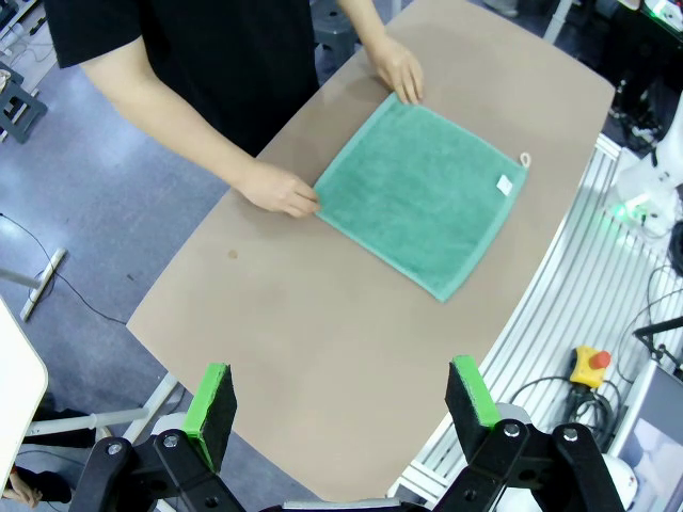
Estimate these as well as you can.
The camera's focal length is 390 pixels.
Input: I want to know how far point (412, 486) is from the camera. Use a full sentence.
Output: The depth of point (412, 486) is 0.72 metres.
Input: Camera distance of point (127, 332)? Use a full sentence.
Output: Along the camera's viewing axis, point (127, 332) is 1.63 metres out.
Input: What is the depth value of point (73, 482)? Use a full sentence.
Output: The camera is separated from point (73, 482) by 1.47 metres.
Input: What's the camera's distance to point (53, 335)? Use a full sentence.
Output: Seen from the camera, point (53, 335) lies at a depth of 1.66 metres.
Input: From this vantage point, how far off is point (160, 386)? Use a full sentence.
Output: The range from the camera to point (160, 386) is 1.51 metres.
Input: Estimate how far from the lens point (61, 125) is. Use a full sentence.
Output: Along the camera's viewing axis, point (61, 125) is 2.05 metres out.
Input: Let me know the depth of point (209, 254). Use a full sentence.
Output: From the lens, point (209, 254) is about 0.74 metres away.
Input: Give the 3D distance separating point (73, 482) and point (53, 335). Use a full sentence.
Output: From point (73, 482) to point (53, 335) it is 0.81 metres.
